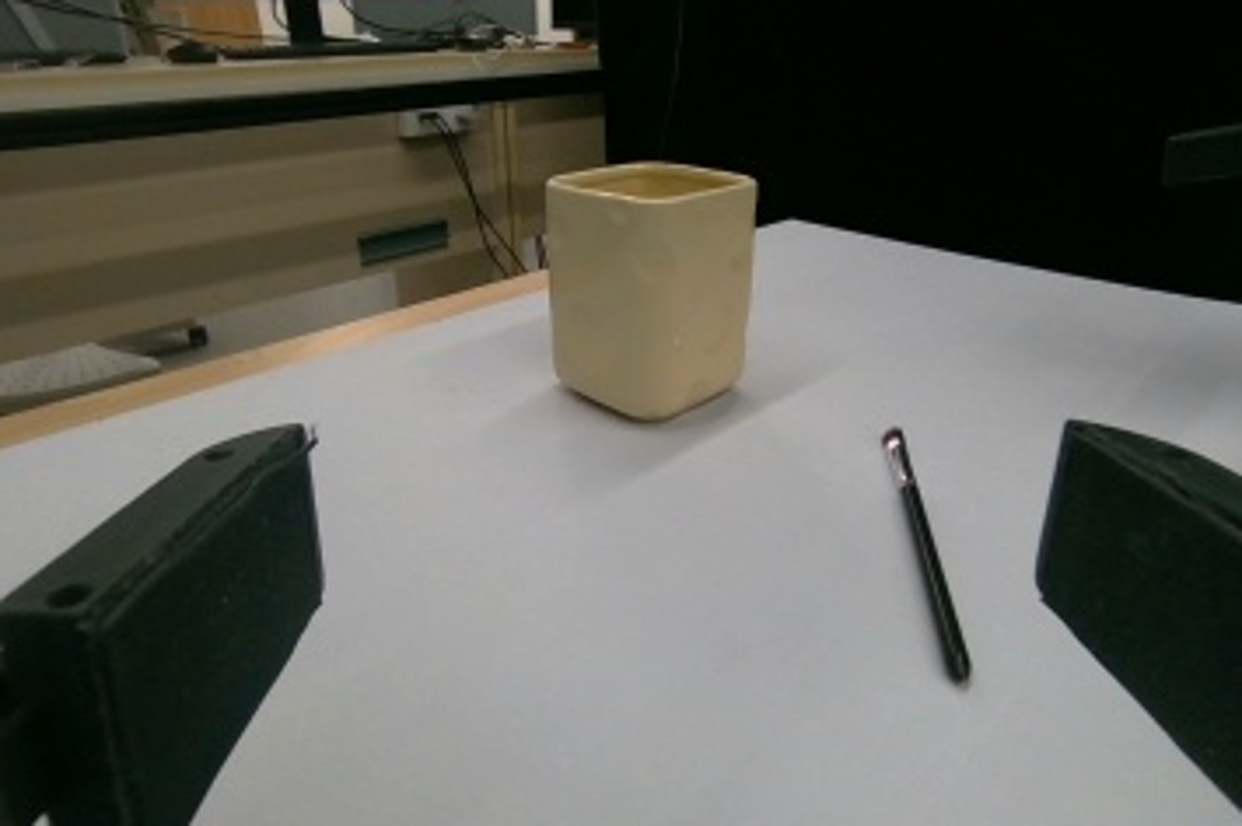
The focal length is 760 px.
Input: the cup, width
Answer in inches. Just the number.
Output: 3.8
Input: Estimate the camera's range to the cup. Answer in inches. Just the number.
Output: 12.7
